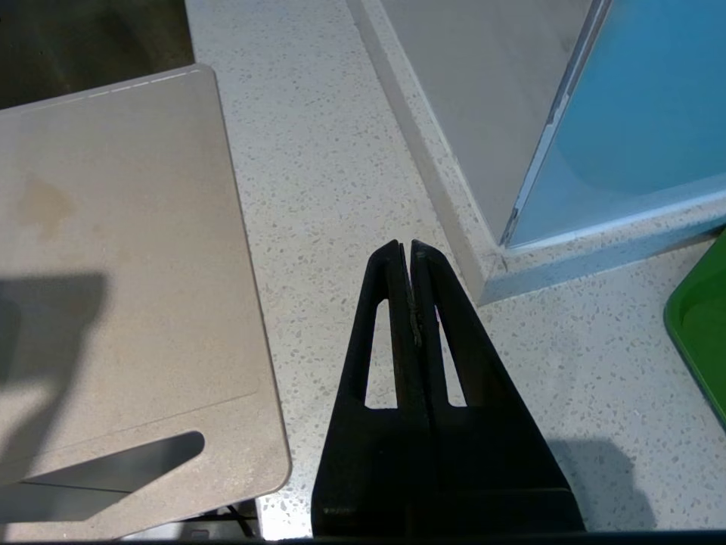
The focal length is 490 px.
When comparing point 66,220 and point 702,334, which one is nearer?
point 702,334

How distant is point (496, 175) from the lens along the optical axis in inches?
11.28

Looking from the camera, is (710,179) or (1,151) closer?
(710,179)

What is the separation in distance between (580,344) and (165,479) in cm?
28.3

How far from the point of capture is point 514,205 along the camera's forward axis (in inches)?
10.81

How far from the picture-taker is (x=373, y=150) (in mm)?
412

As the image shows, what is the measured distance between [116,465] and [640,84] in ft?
1.164

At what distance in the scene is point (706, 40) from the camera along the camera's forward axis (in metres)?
0.192

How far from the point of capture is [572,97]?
200 millimetres

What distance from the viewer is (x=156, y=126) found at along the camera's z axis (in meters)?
0.434

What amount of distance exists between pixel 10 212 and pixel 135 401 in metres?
0.206

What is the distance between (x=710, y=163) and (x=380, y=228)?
0.702ft

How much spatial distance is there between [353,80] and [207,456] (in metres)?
0.336

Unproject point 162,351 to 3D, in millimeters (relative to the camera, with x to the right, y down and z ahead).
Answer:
(-140, 55, 342)

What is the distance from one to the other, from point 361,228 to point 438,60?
13.0 cm

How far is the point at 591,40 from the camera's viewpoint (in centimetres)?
17.7

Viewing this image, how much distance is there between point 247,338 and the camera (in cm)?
34.3

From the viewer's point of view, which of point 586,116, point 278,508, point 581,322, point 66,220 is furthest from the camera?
point 66,220

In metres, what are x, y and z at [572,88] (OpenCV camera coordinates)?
(0.084, -0.074, 0.196)

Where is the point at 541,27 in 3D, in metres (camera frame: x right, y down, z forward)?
(0.072, -0.099, 0.198)

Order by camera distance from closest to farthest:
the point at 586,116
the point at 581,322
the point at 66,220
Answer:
the point at 586,116 → the point at 581,322 → the point at 66,220

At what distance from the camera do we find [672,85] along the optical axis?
21.1cm

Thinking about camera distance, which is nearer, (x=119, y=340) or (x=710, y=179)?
(x=710, y=179)
